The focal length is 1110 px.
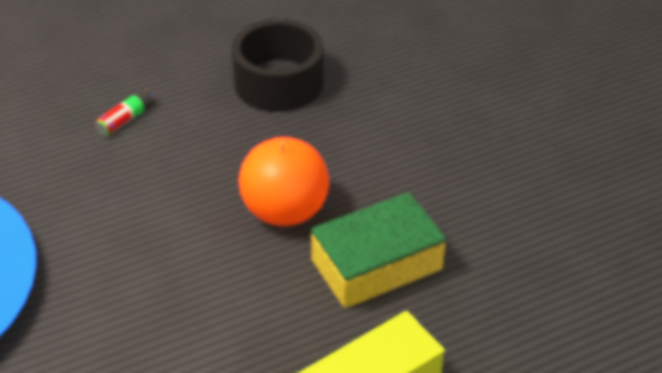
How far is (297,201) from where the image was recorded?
966 millimetres

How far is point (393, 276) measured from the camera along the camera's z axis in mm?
943

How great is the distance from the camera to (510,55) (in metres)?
1.19

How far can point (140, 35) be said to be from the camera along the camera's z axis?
1.21 metres

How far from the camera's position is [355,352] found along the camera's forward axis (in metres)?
0.84

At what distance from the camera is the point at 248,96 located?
112.0 centimetres
